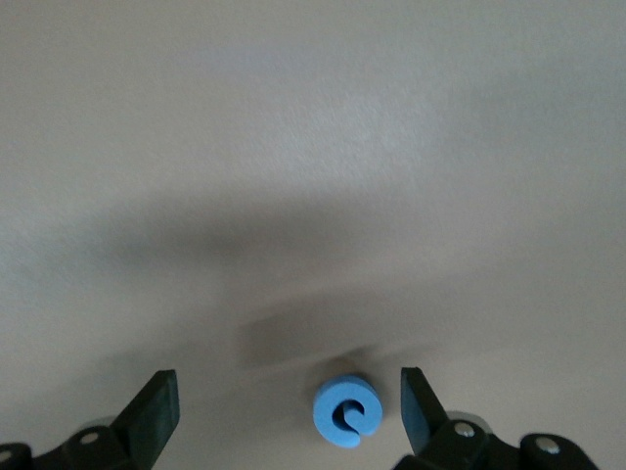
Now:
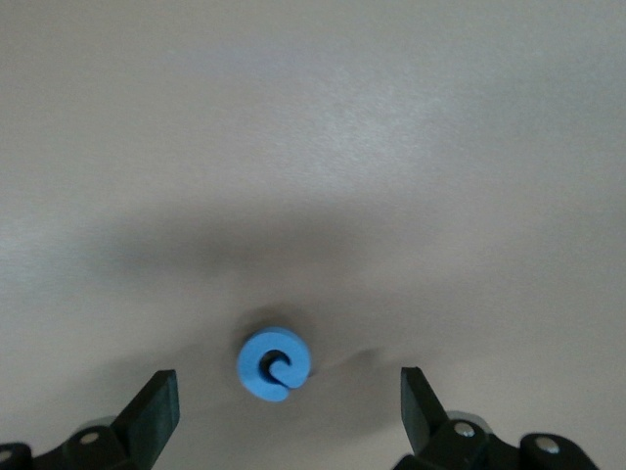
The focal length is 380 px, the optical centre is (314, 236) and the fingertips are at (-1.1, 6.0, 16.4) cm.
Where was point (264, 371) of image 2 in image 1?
[339, 419]
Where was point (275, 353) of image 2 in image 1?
[348, 401]
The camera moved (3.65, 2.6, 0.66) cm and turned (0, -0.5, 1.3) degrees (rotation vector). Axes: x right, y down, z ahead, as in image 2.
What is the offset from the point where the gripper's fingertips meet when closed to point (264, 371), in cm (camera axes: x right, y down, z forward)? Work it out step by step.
Same point in image 1: (339, 419)
Lens distortion: small
With the camera's turn undone = (339, 419) rotated by (0, 0.5, -1.3) degrees = (346, 418)
Disparity in x = 346 - 264 = 82 px
Pixels from centre = 346 - 314 = 32 px
Depth = (focal length * move right - pixels from centre * move ahead) / disparity = (380 * 3.65 - 32 * 0.66) / 82 = (1387 - 21.12) / 82 = 1365.88 / 82 = 16.7 cm
Right of the camera = (x - centre x) * depth / focal length = (264 - 314) * 16.7 / 380 = -2.2 cm
Down from the camera = (y - centre y) * depth / focal length = (371 - 236) * 16.7 / 380 = 5.9 cm
From the fingertips = (right, down, depth) - fingertips = (-2.2, 5.9, 16.7) - (-1.1, 6.0, 16.4) = (-1.1, -0.1, 0.3) cm
If I closed now, would that point be between the fingertips? yes
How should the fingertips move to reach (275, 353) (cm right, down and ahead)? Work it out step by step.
Same point in image 1: (348, 401)
Lens distortion: small
With the camera's turn undone = (348, 401) rotated by (0, 0.5, -1.3) degrees = (355, 400)
Disparity in x = 355 - 275 = 80 px
Pixels from centre = 355 - 314 = 41 px
Depth = (focal length * move right - pixels from centre * move ahead) / disparity = (380 * 3.65 - 41 * 0.66) / 80 = (1387 - 27.06) / 80 = 1359.94 / 80 = 17.0 cm
Right of the camera = (x - centre x) * depth / focal length = (275 - 314) * 17.0 / 380 = -1.7 cm
Down from the camera = (y - centre y) * depth / focal length = (353 - 236) * 17.0 / 380 = 5.2 cm
From the fingertips = (right, down, depth) - fingertips = (-1.7, 5.2, 17.0) - (-1.1, 6.0, 16.4) = (-0.6, -0.8, 0.6) cm
If I closed now, would that point be between the fingertips? maybe
